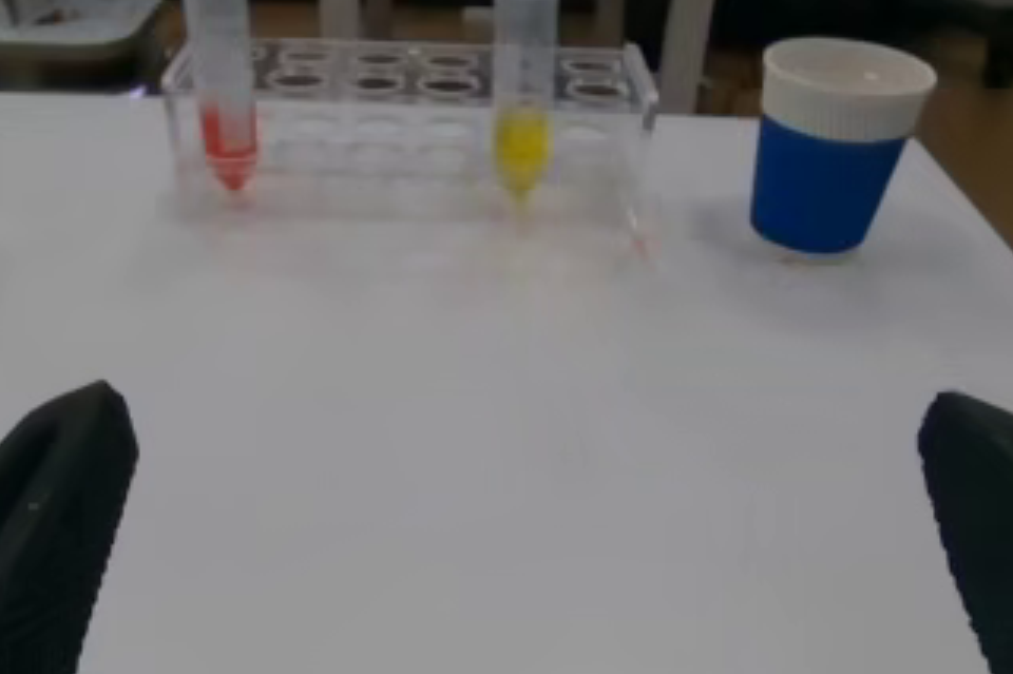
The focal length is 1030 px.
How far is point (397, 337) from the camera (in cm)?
46.4
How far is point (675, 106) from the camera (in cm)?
184.0
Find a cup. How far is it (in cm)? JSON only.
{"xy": [843, 87], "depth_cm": 45.6}
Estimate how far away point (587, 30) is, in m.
3.176
